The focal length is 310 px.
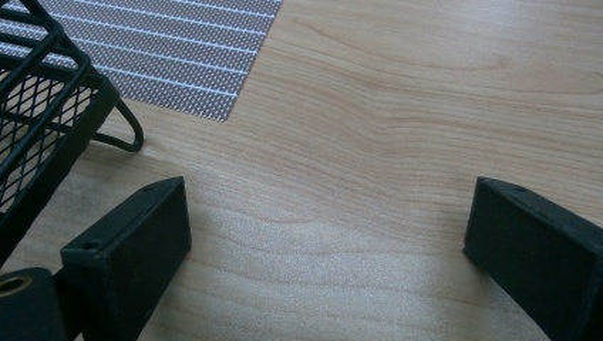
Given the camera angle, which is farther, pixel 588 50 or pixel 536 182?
pixel 588 50

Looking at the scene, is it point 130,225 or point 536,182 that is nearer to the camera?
point 130,225

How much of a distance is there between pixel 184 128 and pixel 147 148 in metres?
0.015

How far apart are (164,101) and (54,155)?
57mm

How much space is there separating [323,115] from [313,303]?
0.225 ft

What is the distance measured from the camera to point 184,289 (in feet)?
0.302

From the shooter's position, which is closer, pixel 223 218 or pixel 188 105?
pixel 223 218

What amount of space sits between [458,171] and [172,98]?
114mm

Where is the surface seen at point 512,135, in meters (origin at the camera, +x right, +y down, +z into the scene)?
(0.082, -0.013, 0.118)

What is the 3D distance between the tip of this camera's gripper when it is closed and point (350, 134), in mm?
23

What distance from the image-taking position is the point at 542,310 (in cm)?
6.4

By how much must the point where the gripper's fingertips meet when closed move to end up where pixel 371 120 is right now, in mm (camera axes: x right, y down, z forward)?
(19, -26, 9)

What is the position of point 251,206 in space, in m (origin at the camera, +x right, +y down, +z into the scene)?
(-0.017, 0.012, 0.105)

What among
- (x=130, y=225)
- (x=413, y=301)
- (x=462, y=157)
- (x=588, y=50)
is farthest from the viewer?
(x=588, y=50)

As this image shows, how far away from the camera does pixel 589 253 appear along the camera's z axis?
55 mm

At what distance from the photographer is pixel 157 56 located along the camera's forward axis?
0.137 metres

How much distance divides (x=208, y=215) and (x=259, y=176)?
0.071ft

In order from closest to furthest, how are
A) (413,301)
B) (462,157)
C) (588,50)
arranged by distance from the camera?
(413,301), (462,157), (588,50)

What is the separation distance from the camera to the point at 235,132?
118 millimetres

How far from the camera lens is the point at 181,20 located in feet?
0.486

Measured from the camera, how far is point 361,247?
0.098 m

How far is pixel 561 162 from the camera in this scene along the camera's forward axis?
113mm

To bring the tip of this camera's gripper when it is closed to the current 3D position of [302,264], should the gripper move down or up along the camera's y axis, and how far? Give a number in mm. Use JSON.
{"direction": "down", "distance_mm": 23}

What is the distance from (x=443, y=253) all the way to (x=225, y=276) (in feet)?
0.224

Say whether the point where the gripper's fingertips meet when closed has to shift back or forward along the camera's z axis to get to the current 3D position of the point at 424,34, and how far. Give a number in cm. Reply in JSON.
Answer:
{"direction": "forward", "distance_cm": 3.2}

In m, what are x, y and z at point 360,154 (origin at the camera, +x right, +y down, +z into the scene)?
(0.022, -0.006, 0.114)

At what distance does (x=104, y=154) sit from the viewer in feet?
0.373
